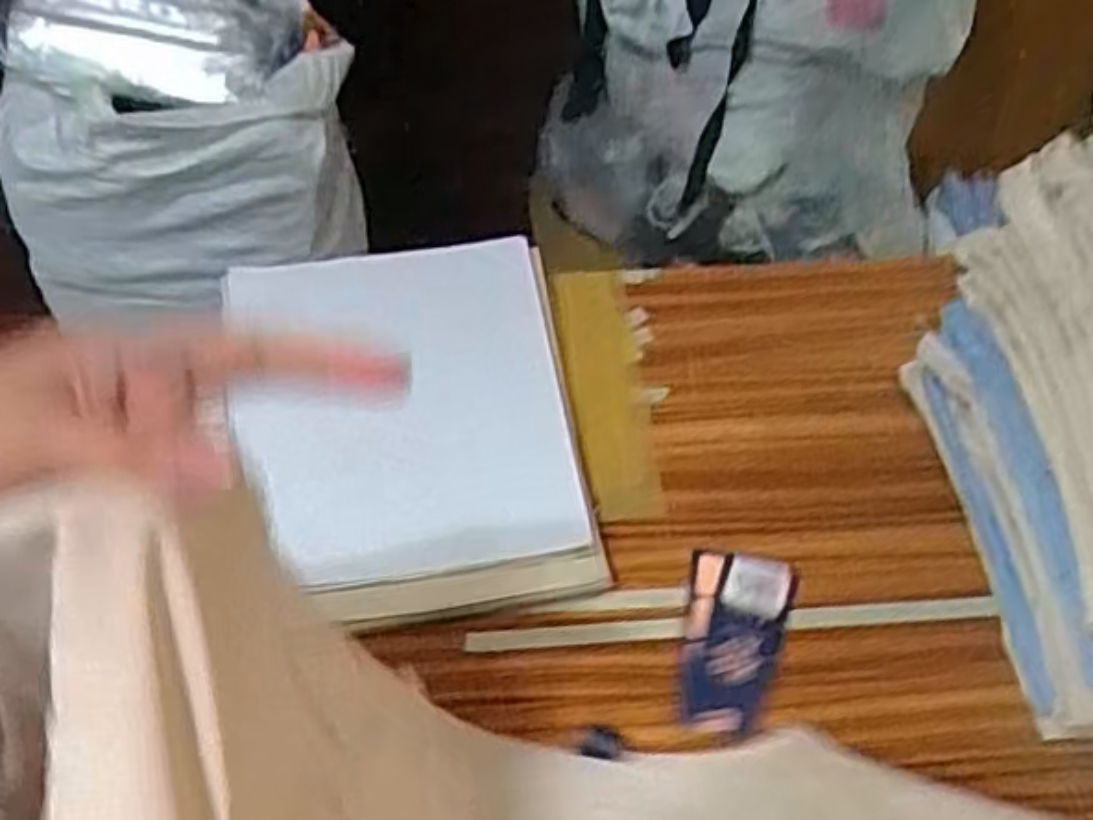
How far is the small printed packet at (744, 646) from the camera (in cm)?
60.3
